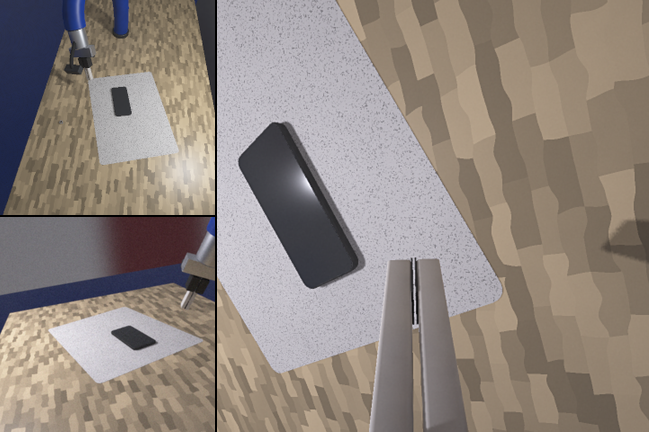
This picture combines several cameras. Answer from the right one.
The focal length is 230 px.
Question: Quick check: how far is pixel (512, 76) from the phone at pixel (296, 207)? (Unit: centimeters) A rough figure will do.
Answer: Estimated: 19 cm.

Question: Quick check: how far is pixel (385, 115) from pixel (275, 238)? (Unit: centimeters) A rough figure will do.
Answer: Estimated: 17 cm.

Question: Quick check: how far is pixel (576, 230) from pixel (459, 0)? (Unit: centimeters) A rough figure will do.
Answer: Estimated: 15 cm.

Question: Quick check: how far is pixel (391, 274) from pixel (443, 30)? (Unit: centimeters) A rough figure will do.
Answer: Estimated: 15 cm.

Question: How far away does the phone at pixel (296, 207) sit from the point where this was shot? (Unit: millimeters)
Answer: It's roughly 199 mm from the lens.

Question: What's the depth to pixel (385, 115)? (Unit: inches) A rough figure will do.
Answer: Estimated at 7 in.

